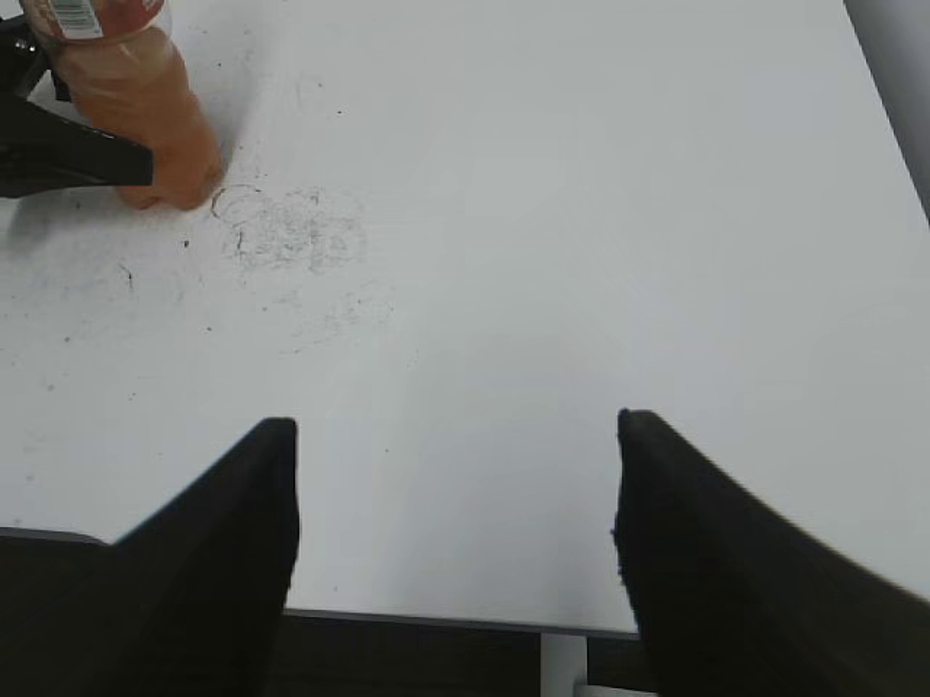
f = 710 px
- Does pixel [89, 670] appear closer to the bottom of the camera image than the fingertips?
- Yes.
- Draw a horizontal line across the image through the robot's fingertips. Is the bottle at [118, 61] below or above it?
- In the image, the bottle at [118, 61] is above the robot's fingertips.
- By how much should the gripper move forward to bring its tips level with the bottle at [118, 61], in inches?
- The bottle at [118, 61] is 9.4 in ahead.
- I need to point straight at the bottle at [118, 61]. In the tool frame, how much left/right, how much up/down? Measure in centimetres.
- It's 14.6 cm left and 4.7 cm up in the gripper's frame.
